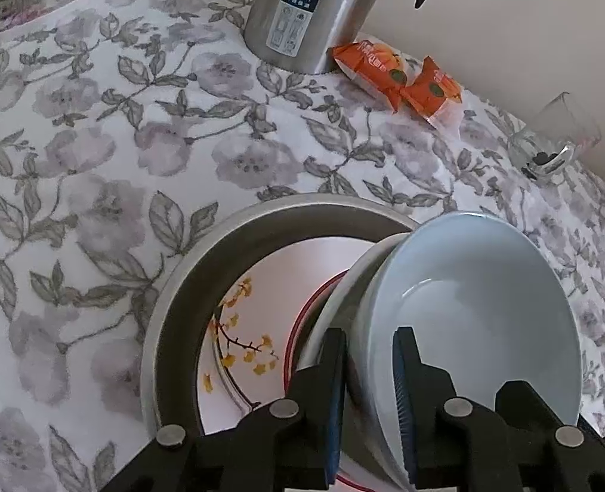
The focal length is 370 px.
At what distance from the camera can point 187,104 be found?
1.023ft

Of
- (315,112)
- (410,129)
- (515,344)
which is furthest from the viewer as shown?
(410,129)

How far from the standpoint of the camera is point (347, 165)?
33.4cm

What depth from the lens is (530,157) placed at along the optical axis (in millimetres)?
399

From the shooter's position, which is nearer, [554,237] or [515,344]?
[515,344]

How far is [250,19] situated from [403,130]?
212 mm

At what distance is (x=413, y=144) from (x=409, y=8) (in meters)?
0.23

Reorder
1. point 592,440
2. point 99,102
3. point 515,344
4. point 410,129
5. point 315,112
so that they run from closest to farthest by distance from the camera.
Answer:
point 592,440
point 515,344
point 99,102
point 315,112
point 410,129

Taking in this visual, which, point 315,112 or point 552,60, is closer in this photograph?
point 315,112

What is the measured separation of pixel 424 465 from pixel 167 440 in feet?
0.18

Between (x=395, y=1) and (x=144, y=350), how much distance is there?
50.0cm

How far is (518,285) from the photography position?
0.469ft

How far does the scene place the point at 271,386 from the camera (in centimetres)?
20.2

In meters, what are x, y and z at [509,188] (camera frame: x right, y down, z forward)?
(0.246, -0.070, 0.385)

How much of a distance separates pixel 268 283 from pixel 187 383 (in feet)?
0.24

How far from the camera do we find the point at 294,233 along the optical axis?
0.721 ft

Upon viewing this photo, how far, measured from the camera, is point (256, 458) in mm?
64

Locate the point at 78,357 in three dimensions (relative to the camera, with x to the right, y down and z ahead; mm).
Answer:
(-155, 73, 206)

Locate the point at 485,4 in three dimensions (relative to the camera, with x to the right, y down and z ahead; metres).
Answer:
(0.234, -0.336, 0.375)

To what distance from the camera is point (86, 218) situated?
245 millimetres

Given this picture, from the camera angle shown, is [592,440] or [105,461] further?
[105,461]

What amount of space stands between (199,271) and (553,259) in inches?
15.58

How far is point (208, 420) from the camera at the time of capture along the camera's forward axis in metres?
0.17
